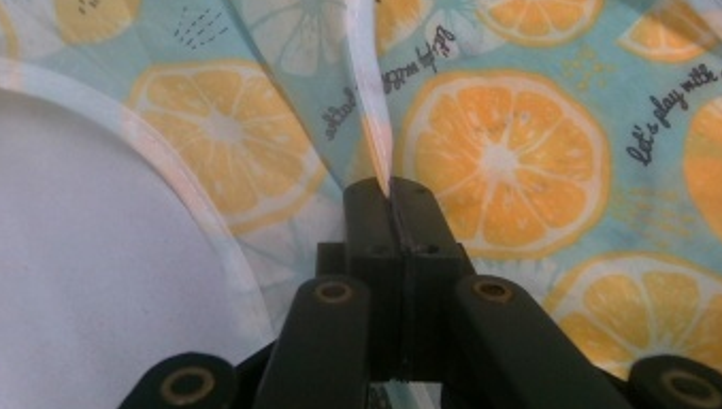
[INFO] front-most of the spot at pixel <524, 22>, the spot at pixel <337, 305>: The spot at pixel <337, 305>.
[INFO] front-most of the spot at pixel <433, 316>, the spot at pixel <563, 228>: The spot at pixel <433, 316>.
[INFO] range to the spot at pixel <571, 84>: 4.6 inches.
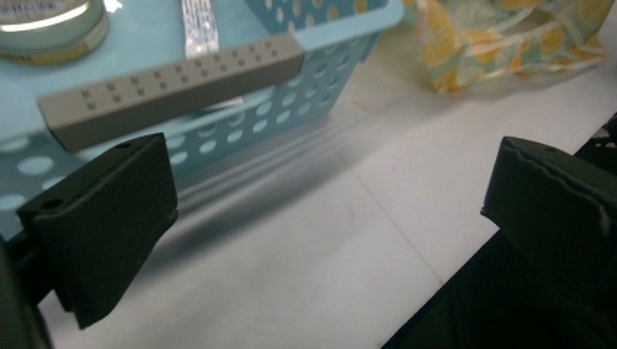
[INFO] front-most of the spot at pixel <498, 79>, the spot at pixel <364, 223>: The spot at pixel <364, 223>.
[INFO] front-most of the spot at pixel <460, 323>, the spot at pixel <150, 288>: The spot at pixel <150, 288>.
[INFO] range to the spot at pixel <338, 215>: 7.1 inches.
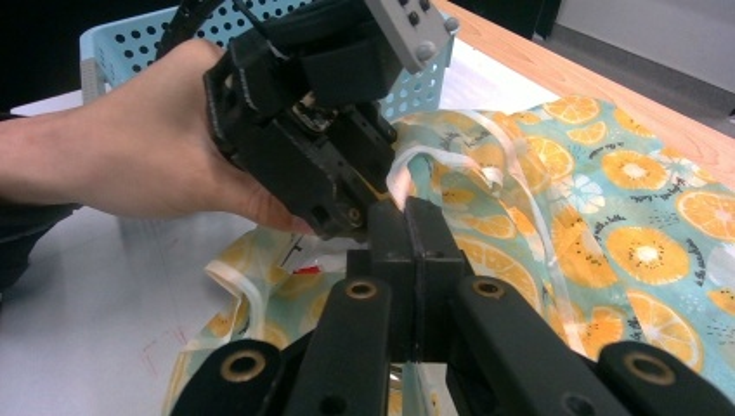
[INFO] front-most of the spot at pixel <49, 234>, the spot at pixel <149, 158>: The spot at pixel <149, 158>.
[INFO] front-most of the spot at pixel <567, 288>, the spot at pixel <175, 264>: The spot at pixel <567, 288>.
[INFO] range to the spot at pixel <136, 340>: 9.5 inches.
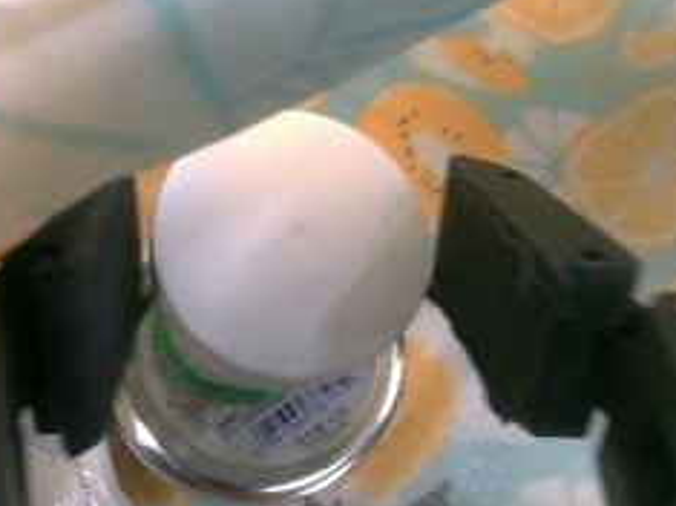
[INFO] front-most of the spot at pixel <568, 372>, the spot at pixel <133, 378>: The spot at pixel <568, 372>.
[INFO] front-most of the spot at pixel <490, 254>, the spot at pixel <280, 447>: The spot at pixel <490, 254>.
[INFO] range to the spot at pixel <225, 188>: 3.1 inches.
